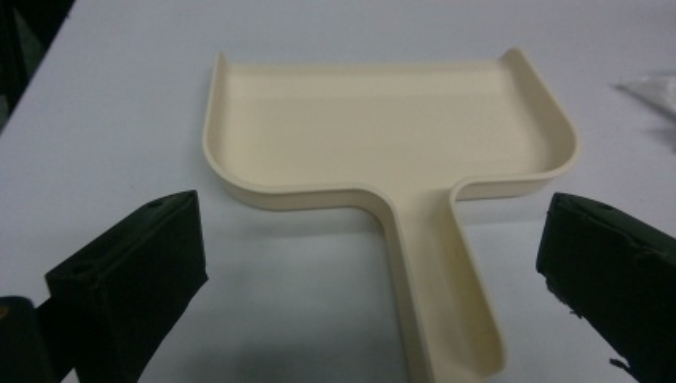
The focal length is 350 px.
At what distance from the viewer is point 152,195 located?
0.498ft

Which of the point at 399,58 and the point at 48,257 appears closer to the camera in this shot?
the point at 48,257

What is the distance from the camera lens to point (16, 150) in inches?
6.32

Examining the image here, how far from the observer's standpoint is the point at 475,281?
0.124m

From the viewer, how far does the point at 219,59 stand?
0.187 m

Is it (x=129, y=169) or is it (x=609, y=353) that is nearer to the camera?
(x=609, y=353)

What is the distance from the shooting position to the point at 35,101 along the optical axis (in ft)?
0.586

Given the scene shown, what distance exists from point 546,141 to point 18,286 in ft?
0.777

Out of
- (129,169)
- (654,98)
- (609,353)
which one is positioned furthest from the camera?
(654,98)

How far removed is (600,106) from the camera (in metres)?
0.201

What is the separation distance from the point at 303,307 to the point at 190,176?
0.263 ft

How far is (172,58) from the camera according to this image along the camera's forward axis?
204mm

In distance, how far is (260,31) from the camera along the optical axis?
0.732ft

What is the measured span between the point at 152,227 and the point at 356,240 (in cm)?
8.9

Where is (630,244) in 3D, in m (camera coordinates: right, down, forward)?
(0.055, 0.010, 0.064)

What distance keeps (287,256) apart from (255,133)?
68 mm

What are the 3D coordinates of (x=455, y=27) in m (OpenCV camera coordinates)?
(0.082, -0.113, 0.238)
